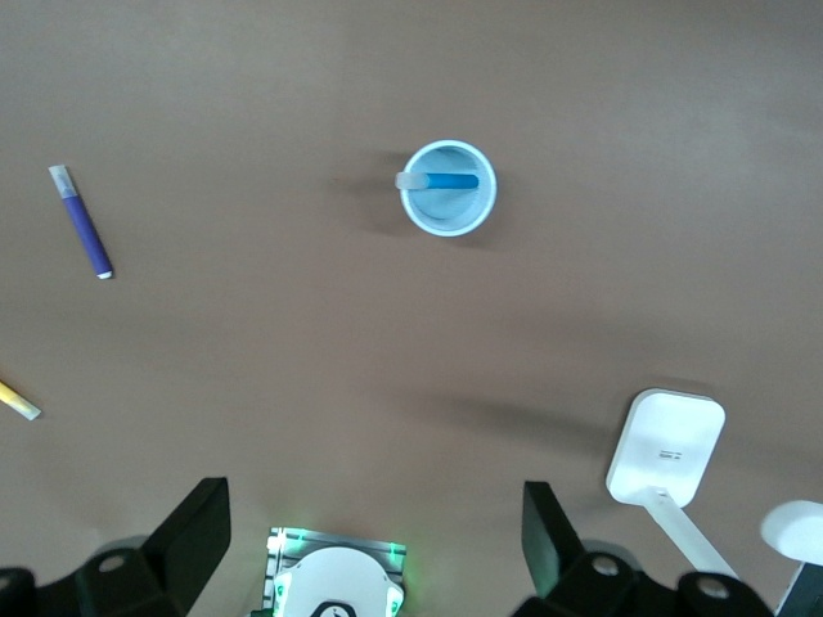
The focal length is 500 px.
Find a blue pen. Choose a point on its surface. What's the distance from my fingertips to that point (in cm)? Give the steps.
Where the fingertips would meet: pixel (381, 491), depth ≈ 16.4 cm
Blue pen: pixel (81, 219), depth ≈ 56.6 cm
Forward = object depth - fingertip depth = 56.6 - 16.4 = 40.2 cm
Right of the fingertips ≈ -37.1 cm
Down from the fingertips ≈ -16.5 cm
Straight-line distance = √(forward² + right² + down²) = √(40.2² + (-37.1)² + (-16.5)²) = 57.1 cm
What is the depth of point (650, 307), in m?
0.61
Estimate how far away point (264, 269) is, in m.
0.59
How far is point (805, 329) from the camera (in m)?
0.62
